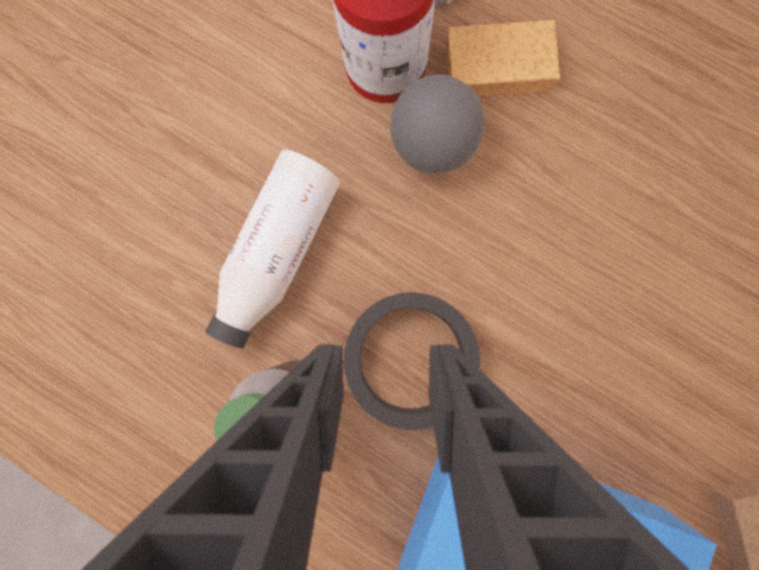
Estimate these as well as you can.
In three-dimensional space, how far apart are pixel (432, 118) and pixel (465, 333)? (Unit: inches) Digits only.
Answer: 5.9
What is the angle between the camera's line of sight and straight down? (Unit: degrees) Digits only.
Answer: 5
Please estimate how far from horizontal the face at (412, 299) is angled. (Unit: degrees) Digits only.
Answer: 0
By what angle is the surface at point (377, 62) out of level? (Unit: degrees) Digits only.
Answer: 90
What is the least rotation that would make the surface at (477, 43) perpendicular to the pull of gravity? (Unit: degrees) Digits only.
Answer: 0
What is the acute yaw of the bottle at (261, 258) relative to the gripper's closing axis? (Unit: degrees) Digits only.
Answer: 64
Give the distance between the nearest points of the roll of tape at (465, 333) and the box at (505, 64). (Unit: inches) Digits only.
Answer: 6.3
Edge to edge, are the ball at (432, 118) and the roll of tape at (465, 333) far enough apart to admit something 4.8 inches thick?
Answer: no
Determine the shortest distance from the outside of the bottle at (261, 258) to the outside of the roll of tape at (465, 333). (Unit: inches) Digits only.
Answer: 2.2
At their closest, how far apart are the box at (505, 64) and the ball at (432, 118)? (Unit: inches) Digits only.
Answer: 0.3
